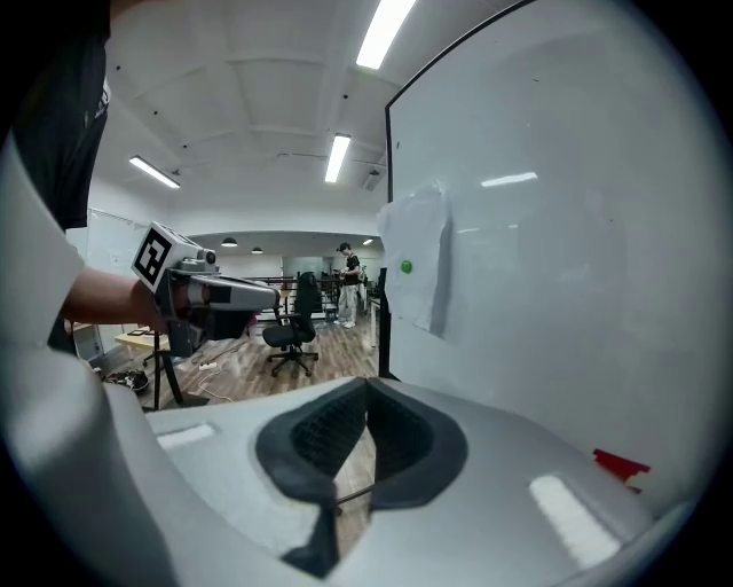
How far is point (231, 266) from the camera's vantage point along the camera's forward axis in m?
4.508

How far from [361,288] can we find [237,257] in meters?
3.998

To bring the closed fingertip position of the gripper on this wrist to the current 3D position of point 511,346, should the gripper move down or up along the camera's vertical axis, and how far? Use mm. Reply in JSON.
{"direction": "down", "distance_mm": 31}

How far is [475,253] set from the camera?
0.264 m

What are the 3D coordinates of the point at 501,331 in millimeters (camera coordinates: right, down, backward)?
(211, 63, -229)

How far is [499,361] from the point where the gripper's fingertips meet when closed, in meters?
0.258

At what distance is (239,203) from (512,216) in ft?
15.865

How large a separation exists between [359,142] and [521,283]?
3.789 m

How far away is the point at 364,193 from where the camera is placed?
407.0cm

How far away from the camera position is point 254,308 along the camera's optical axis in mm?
176

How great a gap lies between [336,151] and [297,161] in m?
1.711

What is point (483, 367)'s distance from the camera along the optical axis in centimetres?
25.1

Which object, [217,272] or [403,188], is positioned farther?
[403,188]

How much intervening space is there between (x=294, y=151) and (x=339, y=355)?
4069 mm

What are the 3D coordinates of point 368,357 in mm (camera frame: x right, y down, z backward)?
(13, 947, -2426)

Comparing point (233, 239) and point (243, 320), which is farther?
point (233, 239)

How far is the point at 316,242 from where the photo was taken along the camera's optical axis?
481.6 cm

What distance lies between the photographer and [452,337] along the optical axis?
31.1 cm

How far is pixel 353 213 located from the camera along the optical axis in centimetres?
411.5

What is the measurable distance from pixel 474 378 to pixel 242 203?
15.987 ft

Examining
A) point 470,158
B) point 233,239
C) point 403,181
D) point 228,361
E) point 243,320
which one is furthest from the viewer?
point 233,239

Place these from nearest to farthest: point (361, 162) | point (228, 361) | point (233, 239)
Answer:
point (228, 361) < point (361, 162) < point (233, 239)

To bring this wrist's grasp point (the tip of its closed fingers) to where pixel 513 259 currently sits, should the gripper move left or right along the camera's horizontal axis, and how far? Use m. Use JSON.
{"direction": "right", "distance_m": 0.224}

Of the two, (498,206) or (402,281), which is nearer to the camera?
(498,206)

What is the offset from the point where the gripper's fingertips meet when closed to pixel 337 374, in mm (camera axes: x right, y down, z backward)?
(-354, 934, -1836)

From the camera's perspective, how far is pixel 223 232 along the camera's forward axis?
10.759ft

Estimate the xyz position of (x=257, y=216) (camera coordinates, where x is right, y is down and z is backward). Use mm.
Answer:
(-2586, -1788, -3457)
